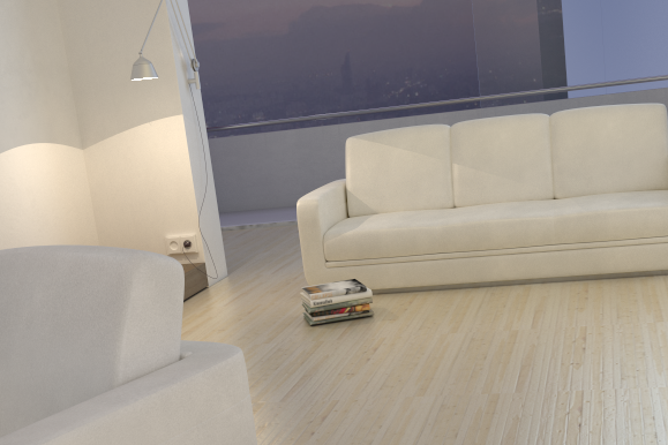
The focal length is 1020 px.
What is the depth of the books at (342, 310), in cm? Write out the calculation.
Edge pixels: (307, 314), (371, 305)
Actual size ≈ 32.7 cm
Apparent size = √((371 - 307)² + (314 - 305)²) = 65 px
Depth = focal length · actual size / apparent size = 1020 · 32.7 / 65 = 513.1 cm
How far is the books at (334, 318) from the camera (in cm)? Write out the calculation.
Edge pixels: (304, 320), (371, 315)
Actual size ≈ 34.4 cm
Apparent size = √((371 - 304)² + (320 - 315)²) = 67 px
Depth = focal length · actual size / apparent size = 1020 · 34.4 / 67 = 523.7 cm
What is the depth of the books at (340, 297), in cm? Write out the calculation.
Edge pixels: (301, 298), (372, 292)
Actual size ≈ 36.2 cm
Apparent size = √((372 - 301)² + (298 - 292)²) = 71 px
Depth = focal length · actual size / apparent size = 1020 · 36.2 / 71 = 520.1 cm
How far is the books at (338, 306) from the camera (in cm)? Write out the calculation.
Edge pixels: (305, 310), (371, 303)
Actual size ≈ 34.1 cm
Apparent size = √((371 - 305)² + (310 - 303)²) = 66 px
Depth = focal length · actual size / apparent size = 1020 · 34.1 / 66 = 527.0 cm
